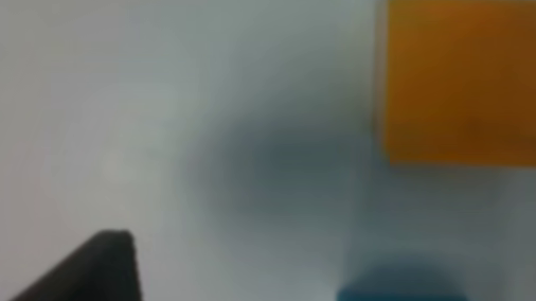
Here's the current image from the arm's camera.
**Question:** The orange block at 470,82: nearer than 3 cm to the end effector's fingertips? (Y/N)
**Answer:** N

